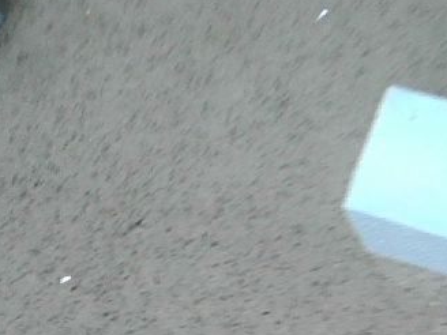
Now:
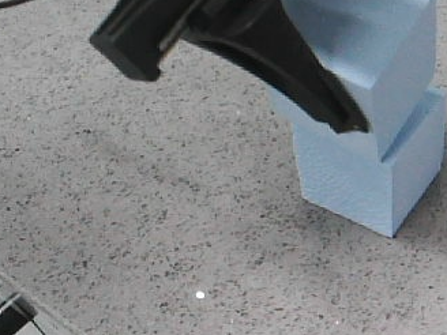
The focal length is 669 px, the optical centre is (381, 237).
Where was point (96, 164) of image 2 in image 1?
out of view
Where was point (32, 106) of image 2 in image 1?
out of view
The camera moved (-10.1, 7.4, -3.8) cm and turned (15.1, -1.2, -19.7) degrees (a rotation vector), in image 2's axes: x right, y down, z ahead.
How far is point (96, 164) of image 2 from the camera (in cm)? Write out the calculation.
In image 1: out of view, so can't triangulate
Estimated depth ≈ 40.4 cm
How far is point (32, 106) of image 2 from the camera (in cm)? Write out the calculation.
In image 1: out of view, so can't triangulate
Estimated depth ≈ 43.4 cm
